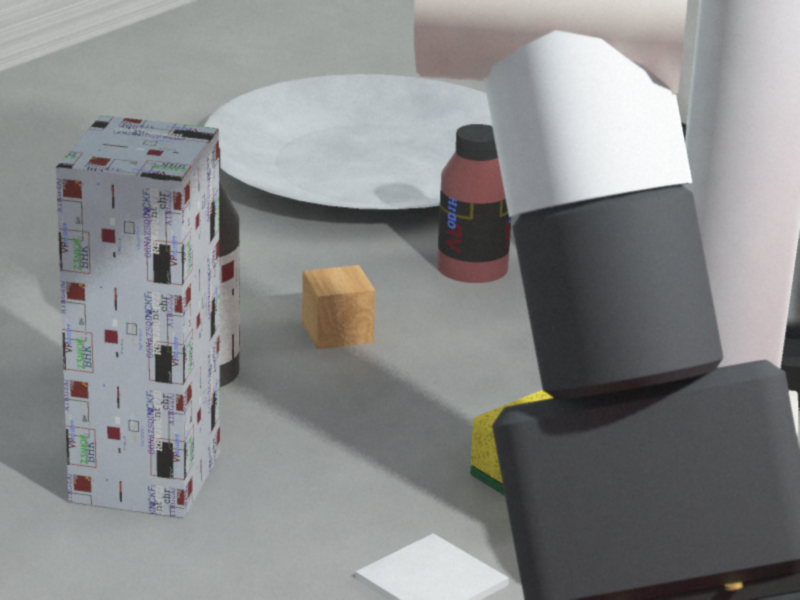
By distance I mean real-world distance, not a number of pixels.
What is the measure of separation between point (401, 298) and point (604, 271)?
0.828 meters

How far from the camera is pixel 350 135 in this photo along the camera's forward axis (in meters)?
1.711

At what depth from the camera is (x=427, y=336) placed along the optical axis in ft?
4.722

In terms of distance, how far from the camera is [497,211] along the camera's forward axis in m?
1.489

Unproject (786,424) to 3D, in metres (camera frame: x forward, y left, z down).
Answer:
(0.672, -0.112, 0.036)

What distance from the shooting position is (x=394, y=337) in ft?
4.713

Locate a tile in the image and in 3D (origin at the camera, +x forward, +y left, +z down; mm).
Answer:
(431,573), at (1195, -16, 141)

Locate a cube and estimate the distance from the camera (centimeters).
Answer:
[338,306], 141.0 centimeters

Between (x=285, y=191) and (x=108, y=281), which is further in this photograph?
(x=285, y=191)

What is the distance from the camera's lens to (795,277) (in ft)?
4.455

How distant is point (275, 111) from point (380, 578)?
607 mm

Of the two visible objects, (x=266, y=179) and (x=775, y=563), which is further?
(x=266, y=179)

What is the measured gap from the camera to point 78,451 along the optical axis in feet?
4.059

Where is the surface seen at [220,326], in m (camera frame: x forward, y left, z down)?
(1.355, 0.105, 0.015)

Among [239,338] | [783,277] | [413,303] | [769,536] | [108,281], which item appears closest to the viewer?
[769,536]

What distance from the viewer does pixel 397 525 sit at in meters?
1.244

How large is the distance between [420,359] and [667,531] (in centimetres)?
74.4

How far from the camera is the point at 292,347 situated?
142.1 centimetres

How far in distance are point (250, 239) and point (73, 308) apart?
367mm
